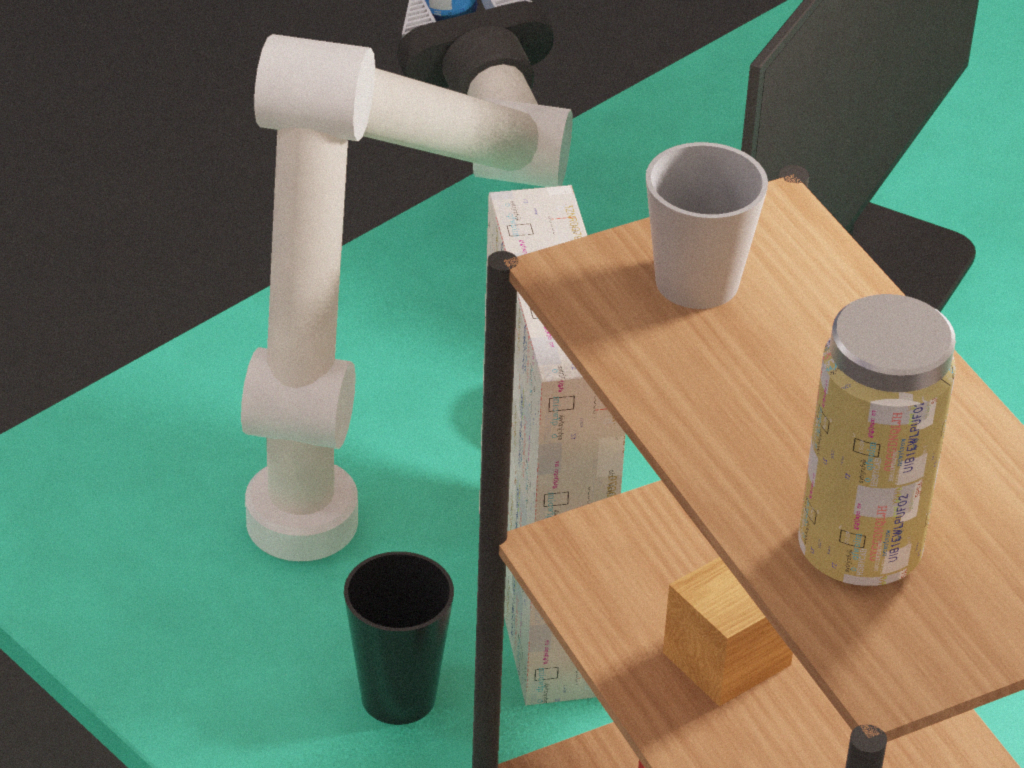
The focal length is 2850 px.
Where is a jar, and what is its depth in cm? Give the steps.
Location: (877, 439)
Opposite edges: (813, 428), (940, 451)
Apparent span = √((940 − 813)² + (451 − 428)²) = 129 px
Real span ≈ 6.4 cm
Depth = focal length × real span / apparent span = 2850 × 6.4 / 129 = 141.4 cm
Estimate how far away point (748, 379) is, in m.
1.596
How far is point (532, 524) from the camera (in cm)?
182.9
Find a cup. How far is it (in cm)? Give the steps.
Location: (398, 632)
Opposite edges: (399, 551), (399, 724)
Apparent span = 724 − 551 = 173 px
Real span ≈ 12.5 cm
Depth = focal length × real span / apparent span = 2850 × 12.5 / 173 = 205.9 cm
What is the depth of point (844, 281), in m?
1.662
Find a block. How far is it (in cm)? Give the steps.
Location: (720, 634)
Opposite edges: (674, 582), (753, 686)
Apparent span = √((753 − 674)² + (686 − 582)²) = 131 px
Real span ≈ 8.2 cm
Depth = focal length × real span / apparent span = 2850 × 8.2 / 131 = 178.4 cm
